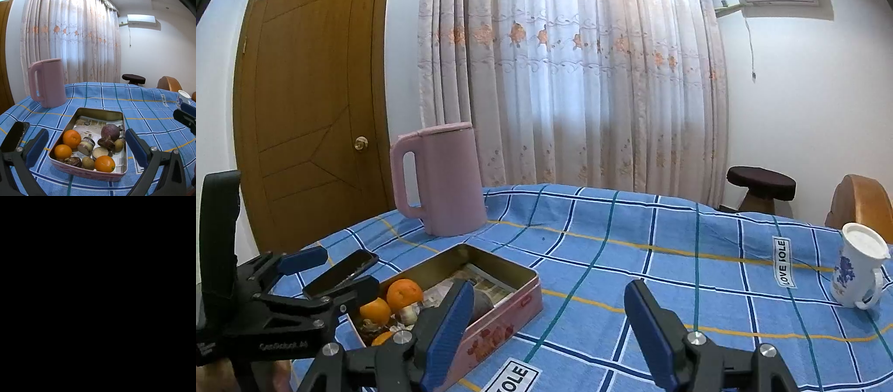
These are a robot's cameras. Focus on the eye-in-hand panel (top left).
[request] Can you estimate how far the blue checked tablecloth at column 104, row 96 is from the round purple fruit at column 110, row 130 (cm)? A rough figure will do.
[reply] 28 cm
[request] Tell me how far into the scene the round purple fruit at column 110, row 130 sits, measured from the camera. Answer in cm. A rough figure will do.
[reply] 21 cm
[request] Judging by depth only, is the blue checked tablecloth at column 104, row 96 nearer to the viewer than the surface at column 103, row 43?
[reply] yep
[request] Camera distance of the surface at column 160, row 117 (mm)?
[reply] 327 mm
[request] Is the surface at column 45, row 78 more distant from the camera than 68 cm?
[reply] nope
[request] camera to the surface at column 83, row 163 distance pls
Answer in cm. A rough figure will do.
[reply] 15 cm
